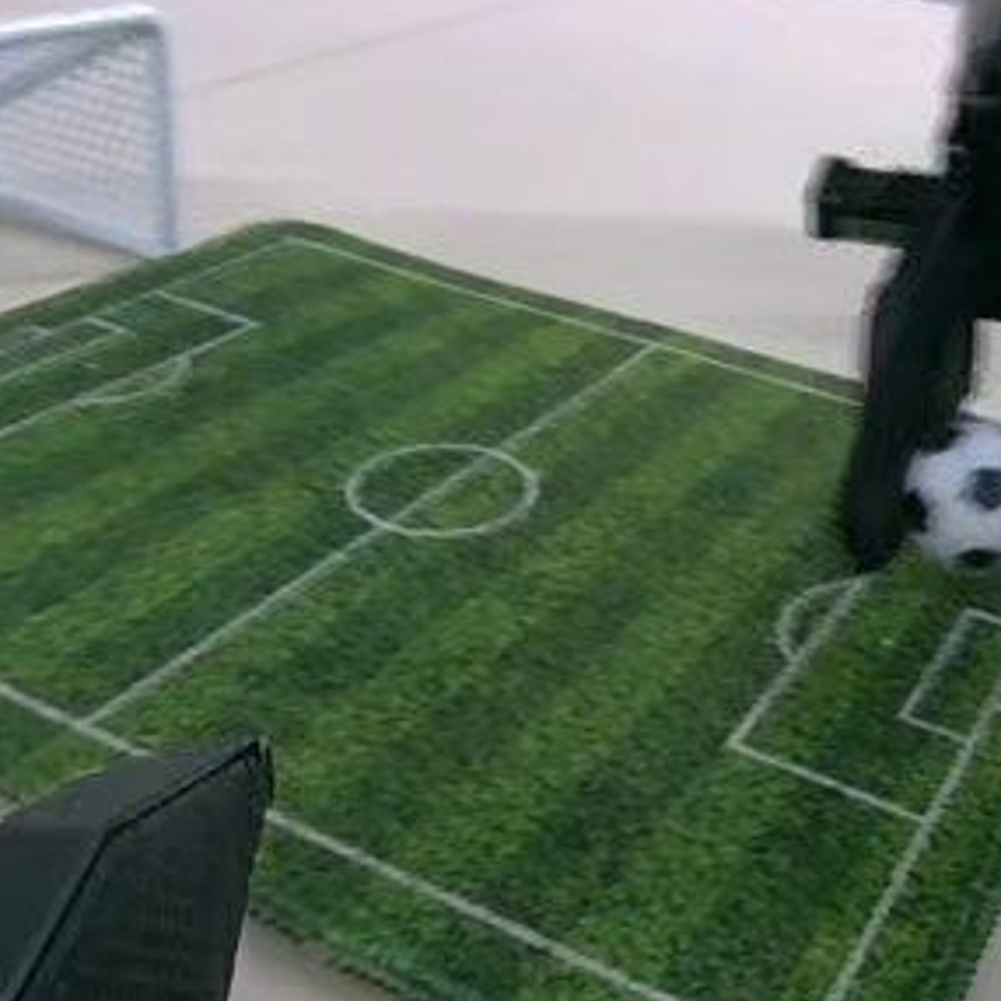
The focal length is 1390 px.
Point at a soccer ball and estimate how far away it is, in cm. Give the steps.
Pixel: (978, 495)
Opposite edges: (980, 425), (980, 568)
Apparent span = 568 - 425 = 143 px
True span ≈ 2.3 cm
Depth = focal length * true span / apparent span = 1390 * 2.3 / 143 = 22.4 cm
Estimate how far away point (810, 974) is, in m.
0.163
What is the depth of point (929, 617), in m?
0.233
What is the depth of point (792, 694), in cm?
21.1
